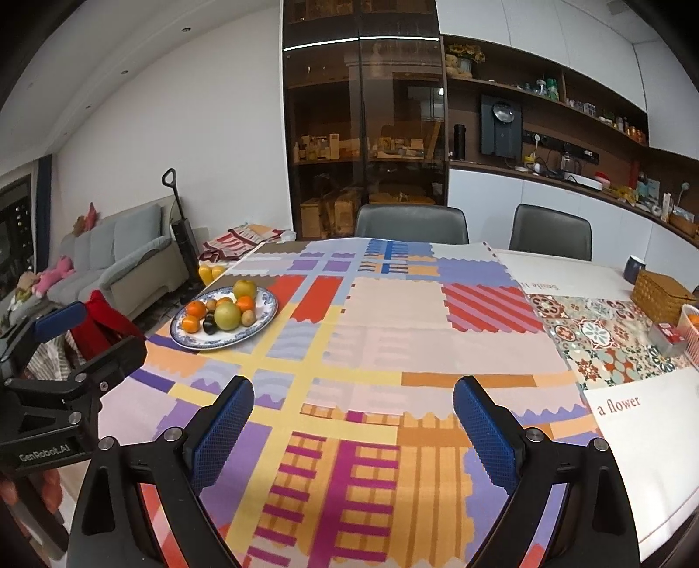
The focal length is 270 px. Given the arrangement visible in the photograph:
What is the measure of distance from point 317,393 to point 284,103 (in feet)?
4.731

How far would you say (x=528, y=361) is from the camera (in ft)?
1.115

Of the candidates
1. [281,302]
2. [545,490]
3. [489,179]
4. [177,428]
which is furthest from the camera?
[489,179]

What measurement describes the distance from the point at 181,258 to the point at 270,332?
2077 mm

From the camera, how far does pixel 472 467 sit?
219 millimetres

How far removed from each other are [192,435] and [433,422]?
26.9 centimetres

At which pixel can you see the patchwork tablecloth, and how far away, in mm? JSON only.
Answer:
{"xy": [393, 332], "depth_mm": 425}

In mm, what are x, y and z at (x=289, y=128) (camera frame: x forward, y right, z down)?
(1210, -349, -935)

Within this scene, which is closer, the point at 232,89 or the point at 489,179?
the point at 489,179

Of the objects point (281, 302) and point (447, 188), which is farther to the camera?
point (447, 188)

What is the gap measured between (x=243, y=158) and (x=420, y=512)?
80.21 inches

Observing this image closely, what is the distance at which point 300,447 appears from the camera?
25.4 cm

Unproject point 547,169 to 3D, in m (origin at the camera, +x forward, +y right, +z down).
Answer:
(1.226, 1.221, -0.832)

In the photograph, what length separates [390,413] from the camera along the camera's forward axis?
0.292 m

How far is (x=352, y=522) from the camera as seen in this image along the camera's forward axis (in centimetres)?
18.1

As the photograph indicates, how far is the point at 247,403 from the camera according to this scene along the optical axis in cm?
10.0

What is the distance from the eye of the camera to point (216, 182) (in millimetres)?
1709

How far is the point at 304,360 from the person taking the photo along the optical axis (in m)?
0.374
